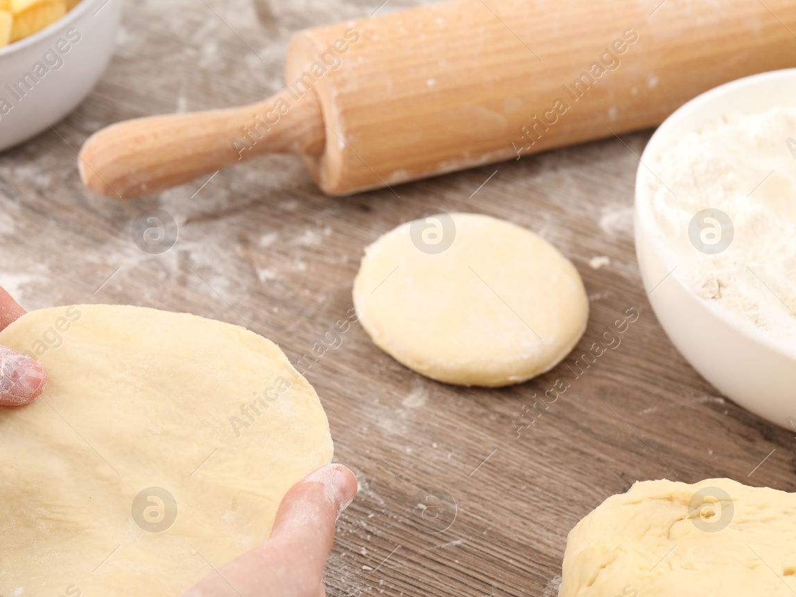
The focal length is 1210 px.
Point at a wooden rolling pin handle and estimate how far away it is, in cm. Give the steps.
Position in the image: (197, 145)
Edges: (78, 169), (321, 118)
Apparent span = √((321 − 78)² + (169 − 118)²) = 248 px
Real span ≈ 9.0 cm
Depth = focal length × real span / apparent span = 1210 × 9.0 / 248 = 43.9 cm
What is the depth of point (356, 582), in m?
0.358
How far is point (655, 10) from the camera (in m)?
0.454
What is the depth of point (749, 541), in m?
0.318
